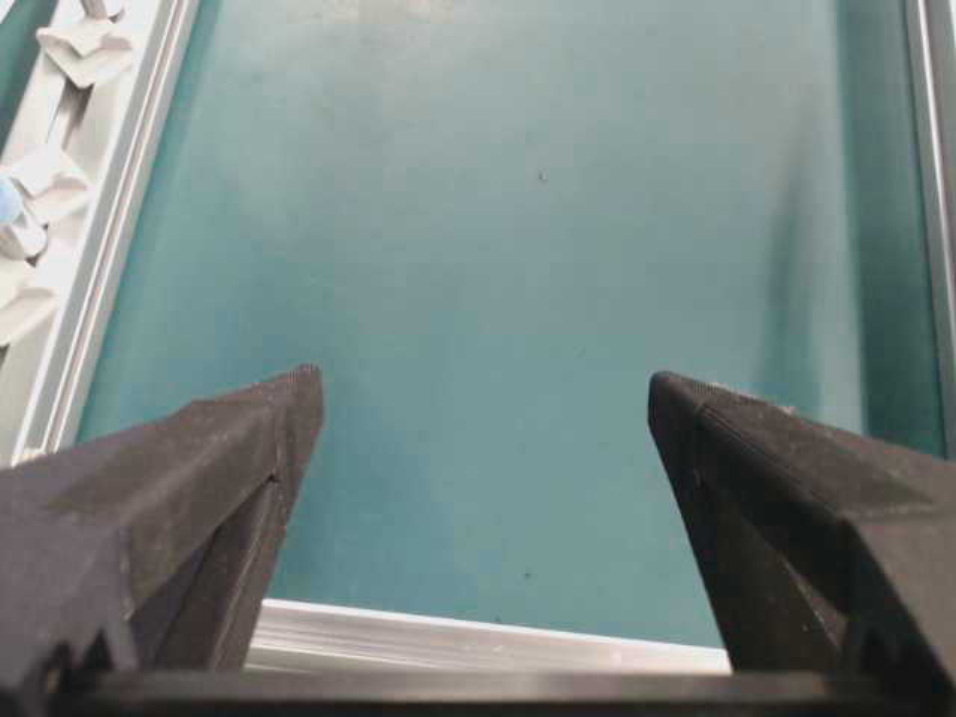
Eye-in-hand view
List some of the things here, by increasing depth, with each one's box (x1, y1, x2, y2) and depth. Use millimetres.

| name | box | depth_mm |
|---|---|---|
| white plastic clip | [0, 145, 90, 226] | 247 |
| aluminum profile rail | [0, 0, 199, 465] | 260 |
| white plastic clip | [36, 16, 134, 88] | 264 |

